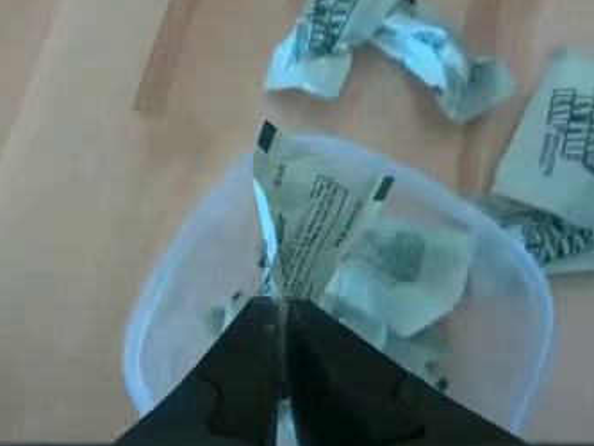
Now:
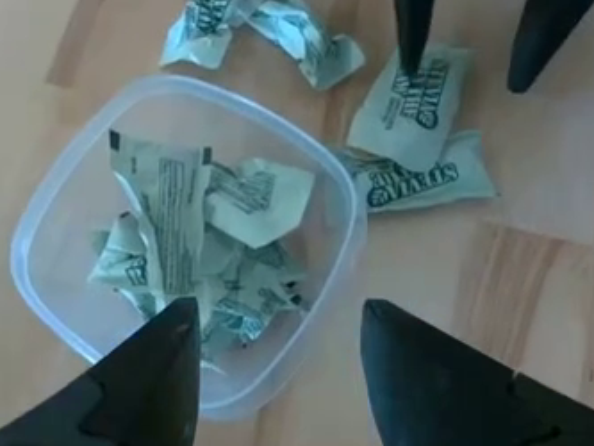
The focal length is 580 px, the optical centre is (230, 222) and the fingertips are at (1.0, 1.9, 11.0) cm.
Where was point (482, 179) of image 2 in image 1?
out of view
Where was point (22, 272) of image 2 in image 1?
[134, 358]
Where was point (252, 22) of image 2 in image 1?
[374, 39]
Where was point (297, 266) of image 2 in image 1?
[436, 342]
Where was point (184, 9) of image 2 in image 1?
[294, 26]
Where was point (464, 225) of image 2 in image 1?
out of view
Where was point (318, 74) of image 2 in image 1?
[459, 105]
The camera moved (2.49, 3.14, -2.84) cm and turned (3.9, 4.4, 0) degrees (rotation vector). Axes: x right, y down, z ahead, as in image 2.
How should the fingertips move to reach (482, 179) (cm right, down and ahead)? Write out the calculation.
Match in image 1: out of view, so can't triangulate
Estimated depth ≈ 20.6 cm
Right of the camera = (x − centre x) × depth / focal length = (482 − 230) × 20.6 / 580 = 9.0 cm
Down from the camera = (y − centre y) × depth / focal length = (179 − 222) × 20.6 / 580 = -1.5 cm
Offset = (right, down, depth) − fingertips = (9.0, -1.5, 20.6) − (1.0, 1.9, 11.0) = (8.0, -3.4, 9.6) cm
If I closed now, would that point be between the fingertips? no
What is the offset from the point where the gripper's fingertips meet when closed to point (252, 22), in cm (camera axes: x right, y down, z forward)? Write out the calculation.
Match in image 1: (374, 39)
Lens distortion: small
With the camera's turn undone = (374, 39) rotated by (-3.9, -4.4, 0) degrees = (325, 84)
Disparity in x = 325 − 252 = 73 px
Pixels from centre = 325 − 230 = 95 px
Depth = (focal length × move right − pixels from centre × move ahead) / disparity = (580 × 2.49 − 95 × (-2.84)) / 73 = (1444.2 − (-269.8)) / 73 = 1714 / 73 = 23.5 cm
Right of the camera = (x − centre x) × depth / focal length = (252 − 230) × 23.5 / 580 = 0.9 cm
Down from the camera = (y − centre y) × depth / focal length = (22 − 222) × 23.5 / 580 = -8.1 cm
Offset = (right, down, depth) − fingertips = (0.9, -8.1, 23.5) − (1.0, 1.9, 11.0) = (-0.1, -10.0, 12.5) cm
If I closed now, would that point be between the fingertips? no
